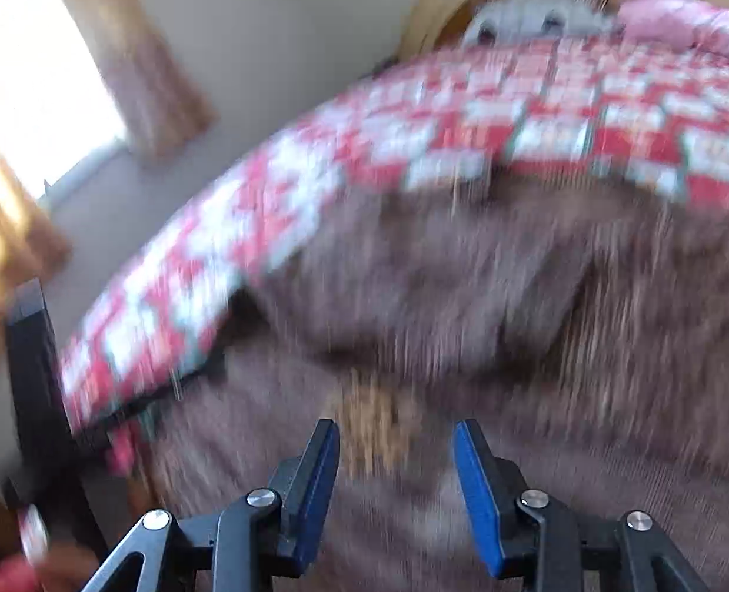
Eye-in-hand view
The distance of the sweater at pixel [567, 342] from the point at [235, 202] is about fifty-seven centimetres.
The distance of the point at [452, 113] from the point at [285, 591] is about fifty-seven centimetres.
Measured from the camera, the closer of the sweater at pixel [567, 342] and the point at [235, 202] is the sweater at pixel [567, 342].
By my estimate, the point at [402, 301] is twenty-two centimetres from the camera.
The point at [285, 591] appears at a camera distance of eleven centimetres.
